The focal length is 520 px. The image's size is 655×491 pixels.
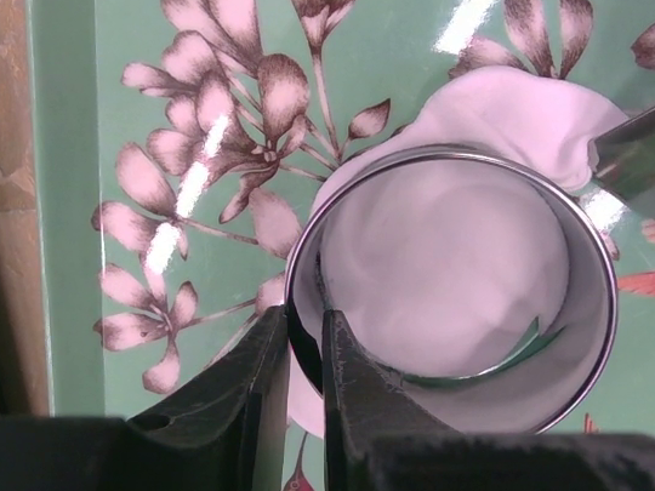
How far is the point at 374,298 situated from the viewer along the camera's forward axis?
0.546 ft

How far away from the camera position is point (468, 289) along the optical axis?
16.1 cm

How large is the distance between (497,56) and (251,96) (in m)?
0.073

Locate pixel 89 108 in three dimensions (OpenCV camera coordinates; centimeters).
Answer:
(-7.6, -4.4, 16.6)

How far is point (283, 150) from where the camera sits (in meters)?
0.162

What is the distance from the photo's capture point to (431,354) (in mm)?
169

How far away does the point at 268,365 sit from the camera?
100 mm

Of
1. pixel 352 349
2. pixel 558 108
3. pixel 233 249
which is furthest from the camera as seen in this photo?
pixel 233 249

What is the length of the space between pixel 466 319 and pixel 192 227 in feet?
0.309

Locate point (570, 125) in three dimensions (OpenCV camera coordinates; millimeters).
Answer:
(68, -34, 143)

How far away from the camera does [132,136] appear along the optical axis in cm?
16.8

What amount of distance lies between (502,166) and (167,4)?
0.358 ft

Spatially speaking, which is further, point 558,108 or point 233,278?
point 233,278

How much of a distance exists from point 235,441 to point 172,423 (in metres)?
0.012

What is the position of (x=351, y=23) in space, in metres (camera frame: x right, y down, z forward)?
(0.007, -0.064, 0.148)

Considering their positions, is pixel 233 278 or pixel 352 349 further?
pixel 233 278

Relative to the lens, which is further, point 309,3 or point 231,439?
point 309,3

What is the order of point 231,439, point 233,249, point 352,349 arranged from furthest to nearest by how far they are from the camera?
point 233,249, point 352,349, point 231,439

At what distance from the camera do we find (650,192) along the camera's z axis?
13.5cm

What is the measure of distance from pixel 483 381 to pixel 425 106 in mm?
87

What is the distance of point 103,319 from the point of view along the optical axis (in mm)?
189

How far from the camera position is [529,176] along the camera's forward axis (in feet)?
0.454

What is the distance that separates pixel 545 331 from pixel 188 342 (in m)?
0.120
